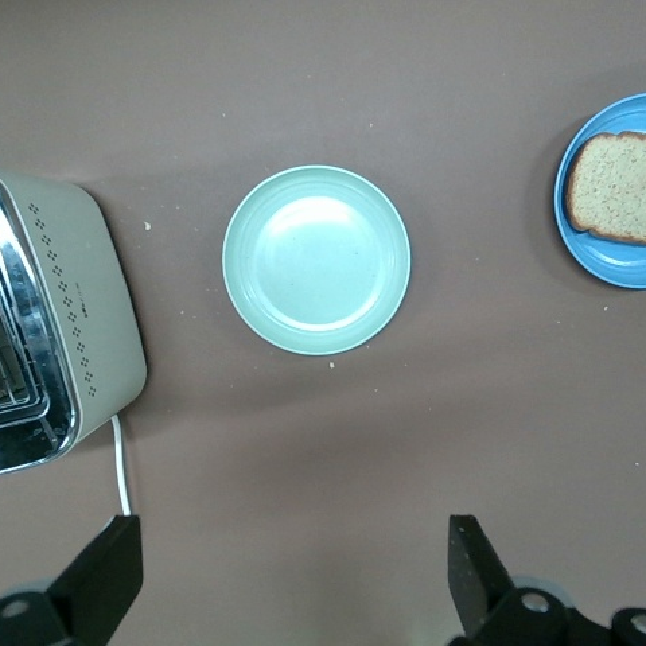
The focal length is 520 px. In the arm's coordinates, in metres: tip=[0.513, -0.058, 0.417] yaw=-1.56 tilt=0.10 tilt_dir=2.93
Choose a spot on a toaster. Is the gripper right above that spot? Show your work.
Toaster: at (10, 249)
Where the gripper would land: (329, 313)
Gap right in the picture ≈ -0.236 m
Gap up in the picture ≈ 0.082 m
Picture right, in the arm's axes = (cos(yaw), sin(yaw)) = (cos(-1.56), sin(-1.56)) = (0.011, -1.000)
Picture up, in the arm's axes = (-sin(yaw), cos(yaw)) = (1.000, 0.011)
Move = gap right × picture right + gap up × picture up = -0.236 × (0.011, -1.000) + 0.082 × (1.000, 0.011) = (0.079, 0.237) m
Target = tip + move = (0.513, -0.058) + (0.079, 0.237) = (0.592, 0.179) m
Length of the move = √(0.079² + 0.237²) = 0.250 m
Lined up (within 0.02 m)? 0.250 ≥ 0.02, so no
